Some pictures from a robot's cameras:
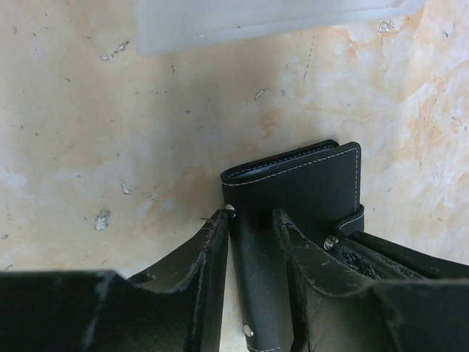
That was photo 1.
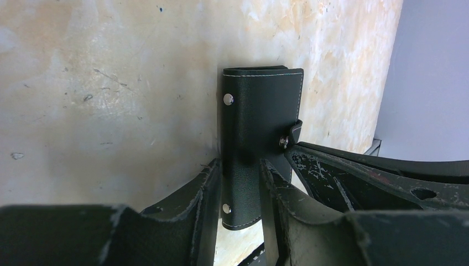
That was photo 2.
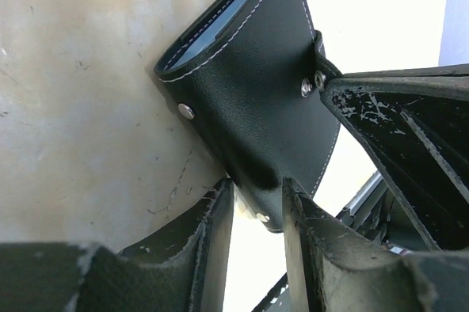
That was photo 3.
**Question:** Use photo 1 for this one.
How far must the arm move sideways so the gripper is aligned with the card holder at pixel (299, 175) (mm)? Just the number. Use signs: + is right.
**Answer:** 24

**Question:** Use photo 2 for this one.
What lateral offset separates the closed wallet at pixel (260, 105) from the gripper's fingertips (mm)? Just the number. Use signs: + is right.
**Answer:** 14

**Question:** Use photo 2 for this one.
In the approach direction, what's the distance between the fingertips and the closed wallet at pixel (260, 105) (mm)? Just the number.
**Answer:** 27

